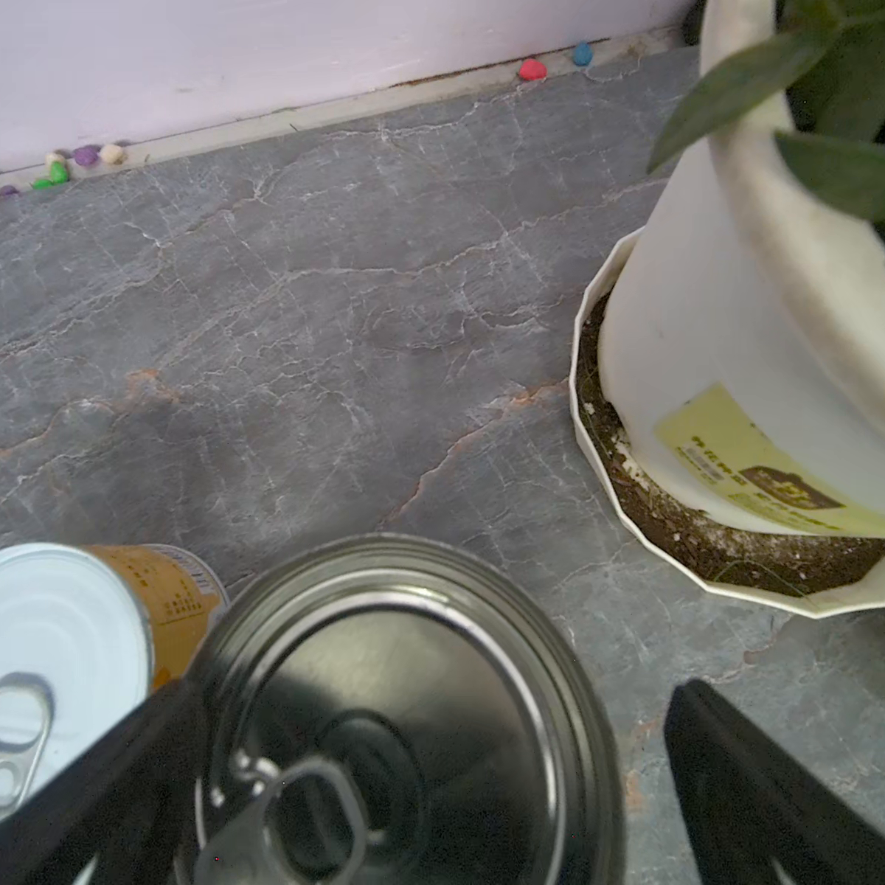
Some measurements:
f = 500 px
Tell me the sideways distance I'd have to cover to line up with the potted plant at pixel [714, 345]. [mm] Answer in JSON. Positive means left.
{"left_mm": -70}
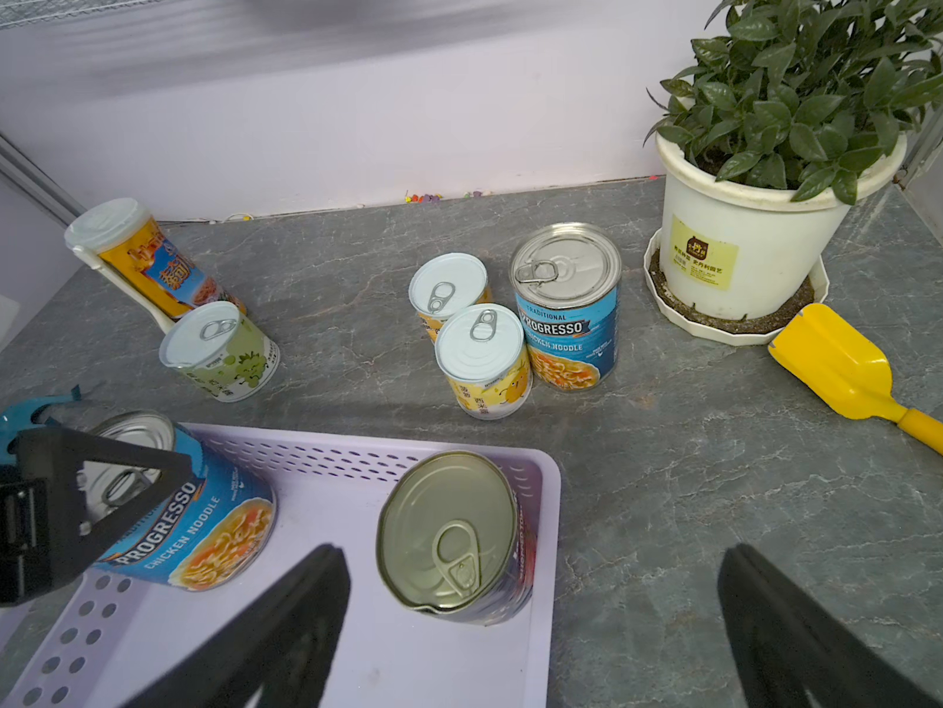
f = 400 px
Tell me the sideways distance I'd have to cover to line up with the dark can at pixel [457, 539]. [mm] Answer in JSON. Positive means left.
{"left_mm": 37}
